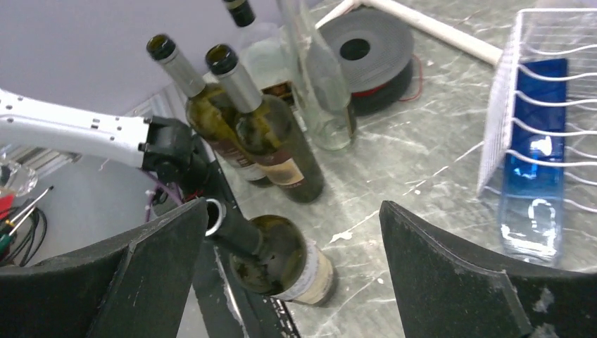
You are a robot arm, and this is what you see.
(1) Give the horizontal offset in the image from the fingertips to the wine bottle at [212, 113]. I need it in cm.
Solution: left: 11.1 cm
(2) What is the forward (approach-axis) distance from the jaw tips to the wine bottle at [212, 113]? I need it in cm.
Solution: 21.7 cm
